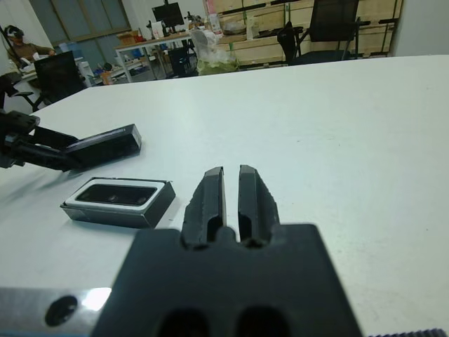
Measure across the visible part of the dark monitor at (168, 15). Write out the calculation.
Real size ≈ 39.8 cm
Endpoints: (156, 19), (180, 12)
Apparent size = √((180 - 156)² + (19 - 12)²) = 25 px
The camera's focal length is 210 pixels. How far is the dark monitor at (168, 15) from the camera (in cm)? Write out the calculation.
Depth = focal length · real size / apparent size = 210 · 39.8 / 25 = 334.3 cm
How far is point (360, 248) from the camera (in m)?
0.15
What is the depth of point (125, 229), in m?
0.20
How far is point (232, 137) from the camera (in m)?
0.32
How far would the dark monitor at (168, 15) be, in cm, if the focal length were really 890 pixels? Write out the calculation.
Depth = focal length · real size / apparent size = 890 · 39.8 / 25 = 1416.9 cm
